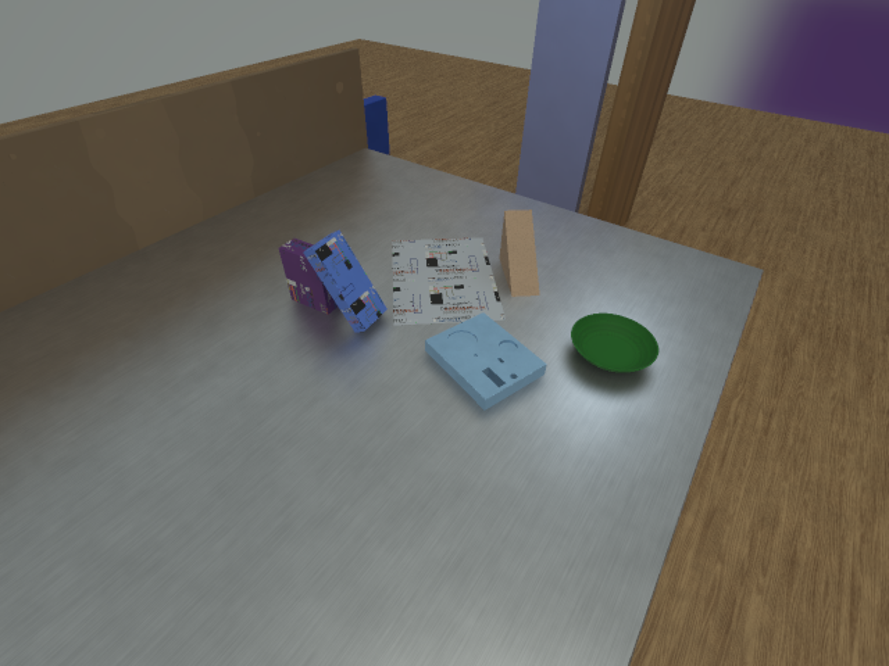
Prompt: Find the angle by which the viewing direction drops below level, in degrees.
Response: 42

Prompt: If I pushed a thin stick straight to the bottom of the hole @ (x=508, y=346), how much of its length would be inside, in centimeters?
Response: 0.6

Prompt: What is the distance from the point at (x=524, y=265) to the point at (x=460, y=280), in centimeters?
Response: 13.3

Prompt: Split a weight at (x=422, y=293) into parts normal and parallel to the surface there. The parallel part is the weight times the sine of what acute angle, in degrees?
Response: 0

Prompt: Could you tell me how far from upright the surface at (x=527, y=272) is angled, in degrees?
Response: 50

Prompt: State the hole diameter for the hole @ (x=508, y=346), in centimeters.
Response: 3.2

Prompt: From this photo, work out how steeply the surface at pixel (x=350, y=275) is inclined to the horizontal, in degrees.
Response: 58

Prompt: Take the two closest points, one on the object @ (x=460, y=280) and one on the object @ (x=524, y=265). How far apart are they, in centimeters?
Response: 2.4

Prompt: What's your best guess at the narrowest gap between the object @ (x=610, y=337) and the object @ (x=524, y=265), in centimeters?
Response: 12.0

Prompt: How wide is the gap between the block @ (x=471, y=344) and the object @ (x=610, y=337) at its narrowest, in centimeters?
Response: 6.1

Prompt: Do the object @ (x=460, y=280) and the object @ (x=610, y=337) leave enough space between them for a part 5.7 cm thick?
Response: yes

